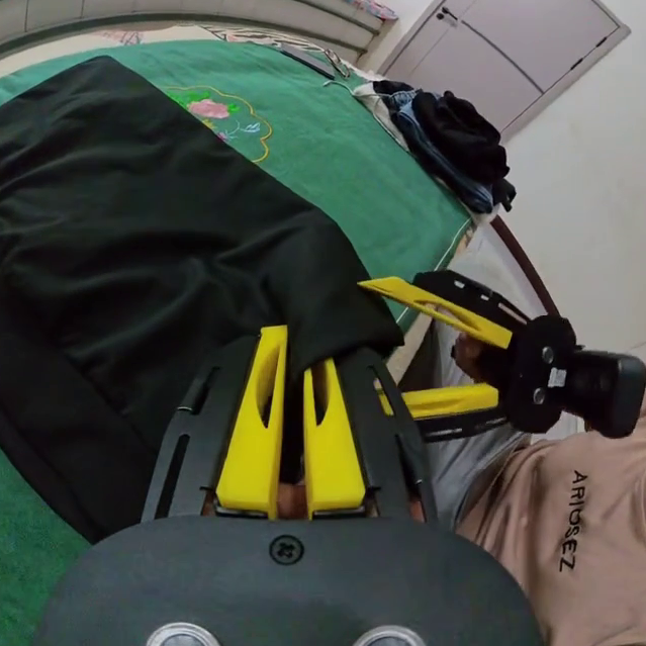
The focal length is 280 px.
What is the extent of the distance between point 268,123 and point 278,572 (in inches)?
19.69

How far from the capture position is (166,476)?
6.0 cm

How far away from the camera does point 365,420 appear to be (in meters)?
0.081

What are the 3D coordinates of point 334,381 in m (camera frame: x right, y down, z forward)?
(0.004, 0.020, 0.094)

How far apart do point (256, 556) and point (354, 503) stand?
1.09 inches

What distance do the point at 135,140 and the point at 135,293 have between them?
19.5 cm

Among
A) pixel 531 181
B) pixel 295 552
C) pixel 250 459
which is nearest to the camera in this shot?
pixel 295 552

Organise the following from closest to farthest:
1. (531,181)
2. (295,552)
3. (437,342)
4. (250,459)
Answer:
(295,552) < (250,459) < (437,342) < (531,181)

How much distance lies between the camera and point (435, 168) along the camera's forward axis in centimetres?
60.8

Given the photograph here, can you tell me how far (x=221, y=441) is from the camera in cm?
7.0

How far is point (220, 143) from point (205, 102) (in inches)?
5.83

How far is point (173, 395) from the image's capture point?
0.575 ft

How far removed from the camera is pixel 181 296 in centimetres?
19.7

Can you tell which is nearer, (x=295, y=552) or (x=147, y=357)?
(x=295, y=552)

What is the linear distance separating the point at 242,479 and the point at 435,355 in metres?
0.436

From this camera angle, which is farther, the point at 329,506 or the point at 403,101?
the point at 403,101

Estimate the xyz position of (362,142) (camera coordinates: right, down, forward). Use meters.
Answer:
(0.084, -0.360, 0.502)

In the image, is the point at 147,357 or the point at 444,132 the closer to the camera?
the point at 147,357

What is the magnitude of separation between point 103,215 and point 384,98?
731 millimetres

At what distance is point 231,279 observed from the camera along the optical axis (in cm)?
22.8

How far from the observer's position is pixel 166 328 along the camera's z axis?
183 mm

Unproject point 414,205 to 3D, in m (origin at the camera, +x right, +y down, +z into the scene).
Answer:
(0.171, -0.214, 0.485)

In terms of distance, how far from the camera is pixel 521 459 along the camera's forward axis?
290 millimetres
